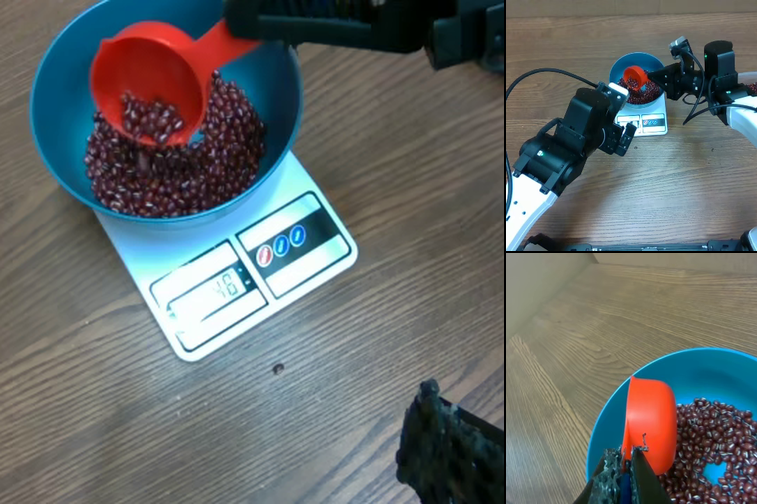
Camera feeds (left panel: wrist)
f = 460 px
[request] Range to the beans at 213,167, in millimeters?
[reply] The depth is 315 mm.
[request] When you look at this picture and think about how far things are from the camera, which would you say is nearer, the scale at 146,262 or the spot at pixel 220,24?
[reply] The spot at pixel 220,24 is the nearer one.
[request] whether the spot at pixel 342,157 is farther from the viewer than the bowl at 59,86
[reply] Yep.
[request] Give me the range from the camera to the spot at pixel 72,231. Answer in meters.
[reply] Roughly 0.35 m from the viewpoint.
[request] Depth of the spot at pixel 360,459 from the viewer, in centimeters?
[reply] About 32 cm.
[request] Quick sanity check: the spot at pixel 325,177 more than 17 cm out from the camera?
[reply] Yep.
